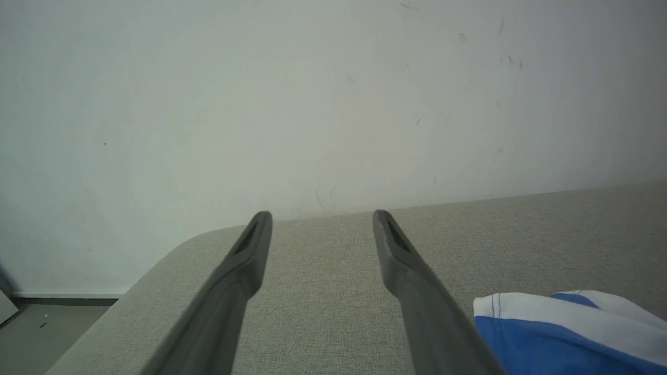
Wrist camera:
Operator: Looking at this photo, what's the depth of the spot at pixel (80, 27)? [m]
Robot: 0.474 metres
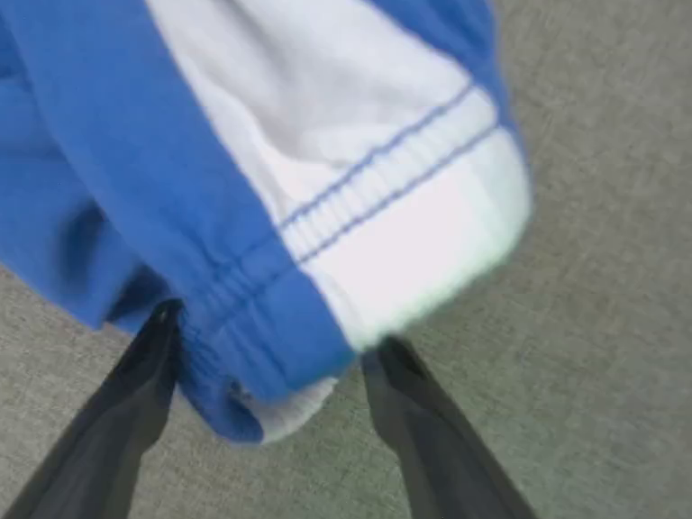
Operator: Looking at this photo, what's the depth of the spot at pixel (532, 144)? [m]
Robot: 0.127 metres
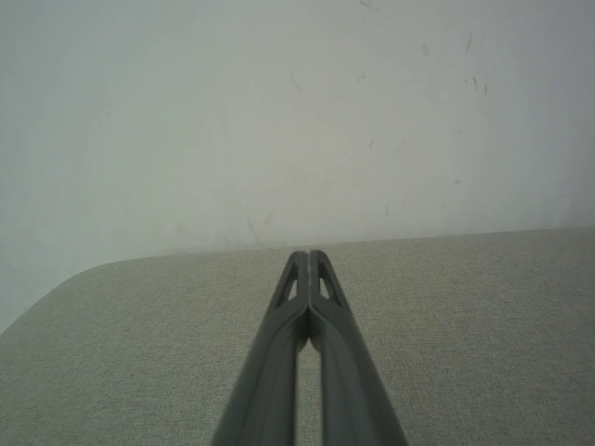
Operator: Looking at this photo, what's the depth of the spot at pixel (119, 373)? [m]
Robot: 0.291 metres
